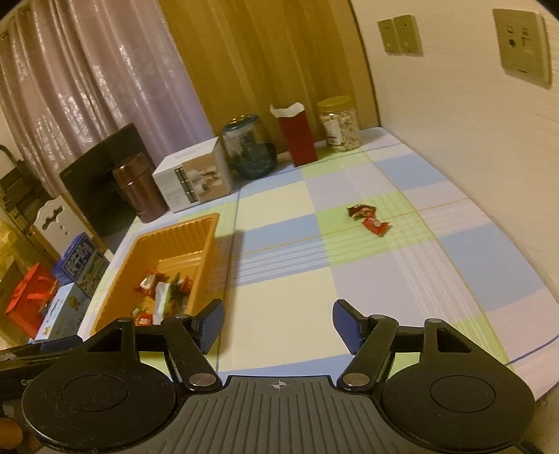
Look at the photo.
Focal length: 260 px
[request] How much further from the lens than the surface at (488,263) is the surface at (276,224)? (Unit: mm) Roughly is fine.
[reply] approximately 231 mm
[request] How far is the surface at (410,409) to the surface at (488,263)? (Unit: mm) Roughly is fine.
[reply] approximately 357 mm
[request] Need depth of the surface at (289,323) from the camera. (Unit: mm) Roughly is fine.
[reply] approximately 332 mm
[request] Quick one: the surface at (328,76) or the surface at (288,308), which is farther out from the camera?
[reply] the surface at (328,76)
[request] The surface at (410,409) is how far from the camera? (Unit: mm) Roughly is fine.
[reply] approximately 43 mm
[request] More than 1000 mm between the camera and the surface at (210,234)?
[reply] no
[request] Estimate the real-world distance between the surface at (210,234) and the surface at (289,323). (Unit: mm) Roughly is fine.
[reply] approximately 211 mm
